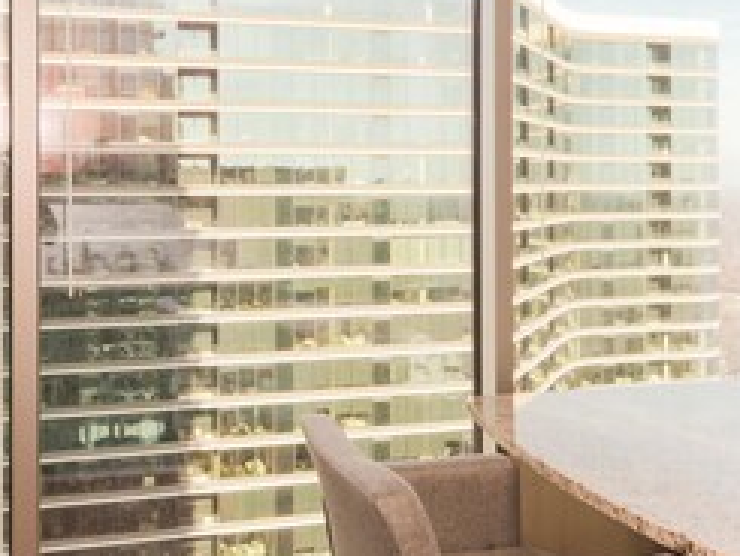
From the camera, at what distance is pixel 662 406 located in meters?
2.52

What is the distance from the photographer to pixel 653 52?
3.10m

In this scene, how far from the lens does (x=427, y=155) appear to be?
9.45 feet

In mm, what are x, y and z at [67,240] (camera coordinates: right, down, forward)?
(-764, -95, 2487)

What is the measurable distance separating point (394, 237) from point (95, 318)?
86 centimetres

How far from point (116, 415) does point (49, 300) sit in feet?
1.18

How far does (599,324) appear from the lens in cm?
316

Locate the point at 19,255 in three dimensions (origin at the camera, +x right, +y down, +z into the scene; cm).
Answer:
(-84, -5, 234)

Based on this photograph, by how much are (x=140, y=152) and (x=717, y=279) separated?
182 centimetres

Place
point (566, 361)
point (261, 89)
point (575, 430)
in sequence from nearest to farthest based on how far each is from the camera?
point (575, 430)
point (261, 89)
point (566, 361)

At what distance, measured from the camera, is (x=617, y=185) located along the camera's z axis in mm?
3105

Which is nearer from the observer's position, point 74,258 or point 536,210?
point 74,258

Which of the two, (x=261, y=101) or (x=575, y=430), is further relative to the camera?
(x=261, y=101)

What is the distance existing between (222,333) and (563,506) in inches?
38.5

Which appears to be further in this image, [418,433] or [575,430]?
[418,433]

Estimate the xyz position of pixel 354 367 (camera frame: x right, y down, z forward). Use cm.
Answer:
(-5, 24, 288)

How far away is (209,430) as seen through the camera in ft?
9.07

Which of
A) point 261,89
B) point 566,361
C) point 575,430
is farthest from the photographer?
point 566,361

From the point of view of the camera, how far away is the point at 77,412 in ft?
8.42

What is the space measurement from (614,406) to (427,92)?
98 centimetres

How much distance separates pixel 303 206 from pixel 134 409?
0.70 meters

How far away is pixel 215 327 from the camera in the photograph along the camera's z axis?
8.94 ft

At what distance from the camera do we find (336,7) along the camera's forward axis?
8.91 feet
